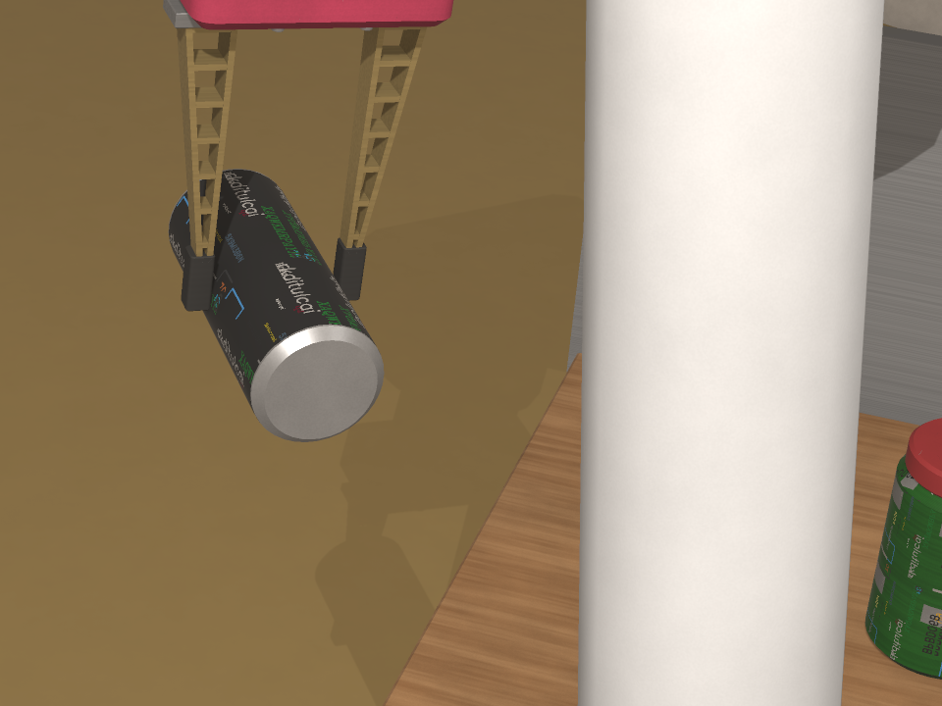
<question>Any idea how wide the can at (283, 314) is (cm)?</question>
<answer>I'd say 5.1 centimeters.</answer>
